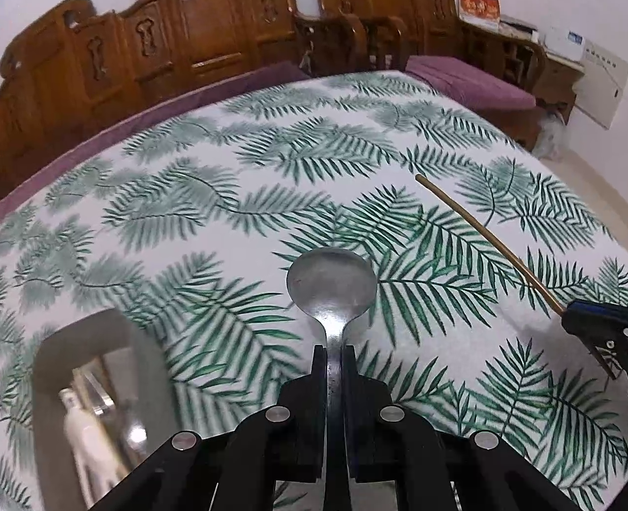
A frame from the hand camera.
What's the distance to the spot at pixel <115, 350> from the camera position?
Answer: About 21.7 cm.
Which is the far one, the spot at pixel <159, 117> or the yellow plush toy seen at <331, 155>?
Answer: This image doesn't seem to have a yellow plush toy in it.
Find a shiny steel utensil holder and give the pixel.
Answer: <84, 354>
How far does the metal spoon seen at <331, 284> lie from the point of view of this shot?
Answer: About 15.4 cm.
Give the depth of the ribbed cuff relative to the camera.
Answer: I can't find the ribbed cuff in this picture.
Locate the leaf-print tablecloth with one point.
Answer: <237, 181>
